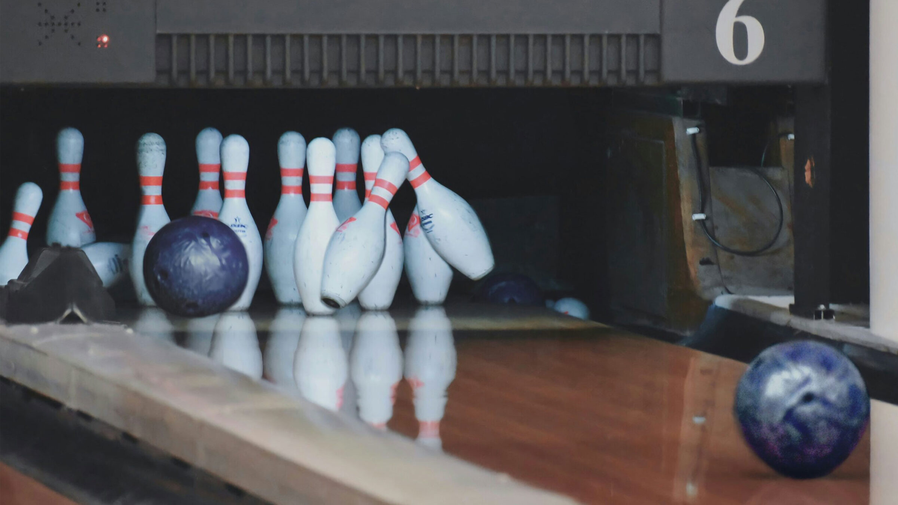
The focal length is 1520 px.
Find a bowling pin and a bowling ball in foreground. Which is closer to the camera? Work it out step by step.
Bowling pin: at (316, 227), depth: about 341.0 cm
Bowling ball in foreground: at (803, 407), depth: about 229.1 cm
Depths: 229.1 < 341.0
Answer: bowling ball in foreground
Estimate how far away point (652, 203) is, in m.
3.781
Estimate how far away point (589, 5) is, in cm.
305.5
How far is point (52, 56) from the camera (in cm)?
300.2
